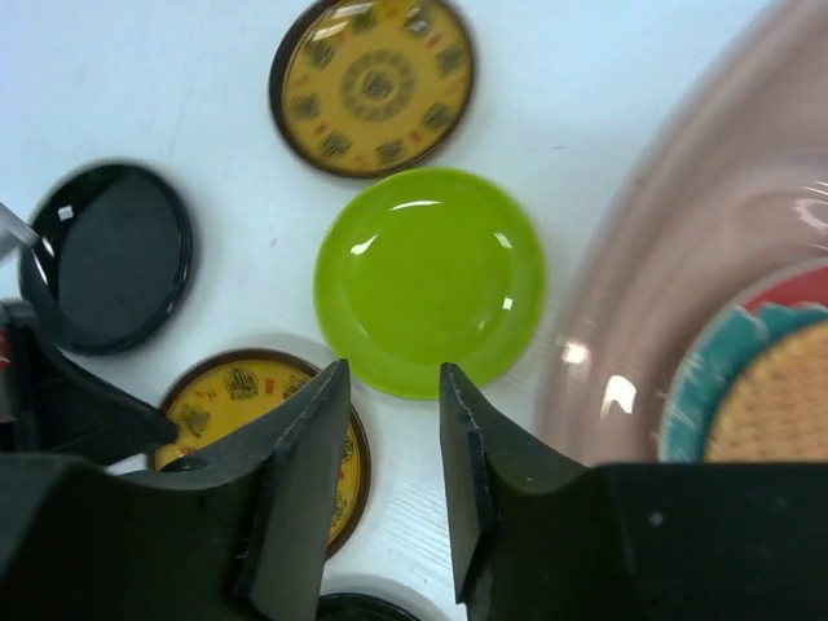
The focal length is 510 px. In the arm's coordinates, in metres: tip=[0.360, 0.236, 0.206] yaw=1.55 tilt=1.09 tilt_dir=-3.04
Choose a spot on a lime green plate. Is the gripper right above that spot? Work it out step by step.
Lime green plate: at (430, 277)
Where the gripper would land: (467, 395)
Offset right in the image ~ -0.023 m
Offset up in the image ~ 0.077 m
Image right, in the arm's axes = (cos(yaw), sin(yaw)) = (cos(1.55), sin(1.55)) = (0.021, 1.000)
Image up, in the arm's axes = (-sin(yaw), cos(yaw)) = (-1.000, 0.021)
Move = offset right * image right + offset up * image up = -0.023 * (0.021, 1.000) + 0.077 * (-1.000, 0.021) = (-0.077, -0.021) m
Target = tip + move = (0.360, 0.236) + (-0.077, -0.021) = (0.283, 0.215) m
Length of the move = sqrt((-0.077)**2 + (-0.021)**2) = 0.080 m
Lined up (within 0.02 m)? 0.080 >= 0.02, so no
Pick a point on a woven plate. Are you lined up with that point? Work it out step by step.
Woven plate: at (771, 419)
Where the gripper would land: (467, 395)
Offset right in the image ~ 0.159 m
Offset up in the image ~ -0.014 m
Image right, in the arm's axes = (cos(yaw), sin(yaw)) = (cos(1.55), sin(1.55)) = (0.021, 1.000)
Image up, in the arm's axes = (-sin(yaw), cos(yaw)) = (-1.000, 0.021)
Move = offset right * image right + offset up * image up = 0.159 * (0.021, 1.000) + (-0.014) * (-1.000, 0.021) = (0.017, 0.159) m
Target = tip + move = (0.360, 0.236) + (0.017, 0.159) = (0.377, 0.395) m
Length of the move = sqrt(0.017**2 + 0.159**2) = 0.160 m
Lined up (within 0.02 m)? 0.160 >= 0.02, so no
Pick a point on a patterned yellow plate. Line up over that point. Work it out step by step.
Patterned yellow plate: at (371, 78)
Where the gripper would land: (467, 395)
Offset right in the image ~ -0.065 m
Offset up in the image ~ 0.226 m
Image right, in the arm's axes = (cos(yaw), sin(yaw)) = (cos(1.55), sin(1.55)) = (0.021, 1.000)
Image up, in the arm's axes = (-sin(yaw), cos(yaw)) = (-1.000, 0.021)
Move = offset right * image right + offset up * image up = -0.065 * (0.021, 1.000) + 0.226 * (-1.000, 0.021) = (-0.227, -0.060) m
Target = tip + move = (0.360, 0.236) + (-0.227, -0.060) = (0.133, 0.176) m
Length of the move = sqrt((-0.227)**2 + (-0.060)**2) = 0.235 m
Lined up before moving (within 0.02 m)? 0.235 >= 0.02, so no
